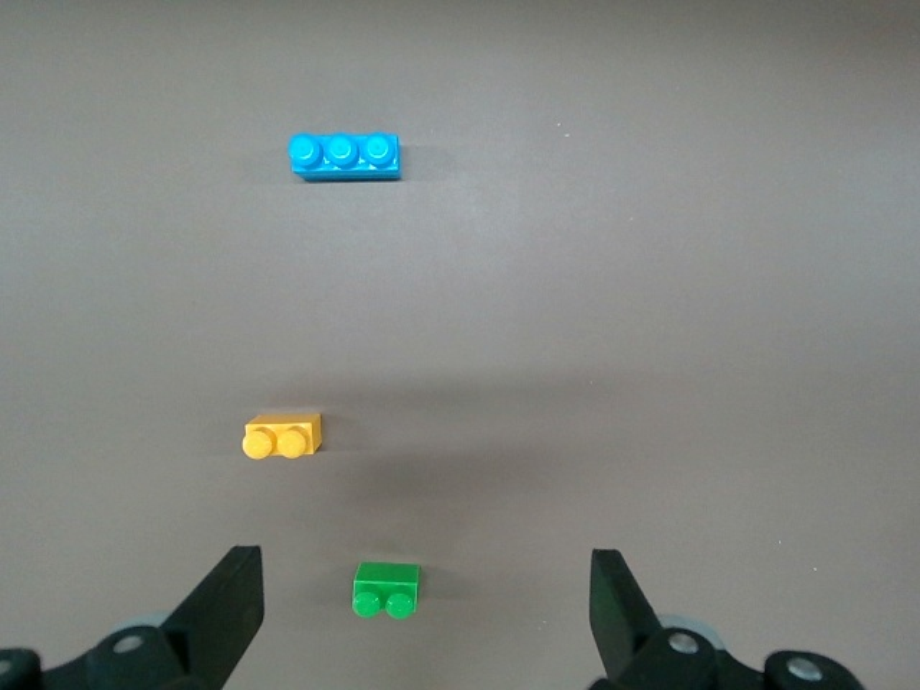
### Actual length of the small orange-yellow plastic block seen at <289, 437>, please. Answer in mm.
68 millimetres

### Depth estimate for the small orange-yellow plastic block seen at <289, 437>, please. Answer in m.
0.509 metres

